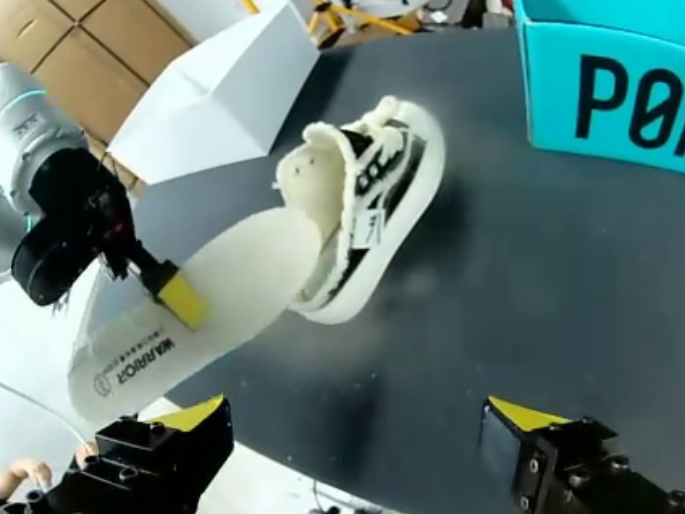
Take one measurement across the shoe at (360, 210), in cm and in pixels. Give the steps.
Physical span ≈ 13.9 cm
Endpoints: (281, 160), (403, 238)
Apparent span = sqrt((403 - 281)^2 + (238 - 160)^2) = 145 px
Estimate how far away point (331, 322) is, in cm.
31.9
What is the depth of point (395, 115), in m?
0.31
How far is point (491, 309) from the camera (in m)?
0.28
